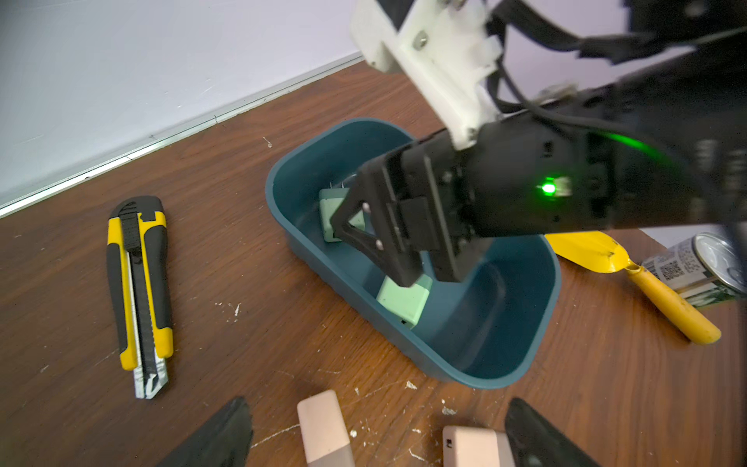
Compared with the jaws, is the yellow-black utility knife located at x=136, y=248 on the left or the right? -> left
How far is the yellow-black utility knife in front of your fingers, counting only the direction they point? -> 131 mm
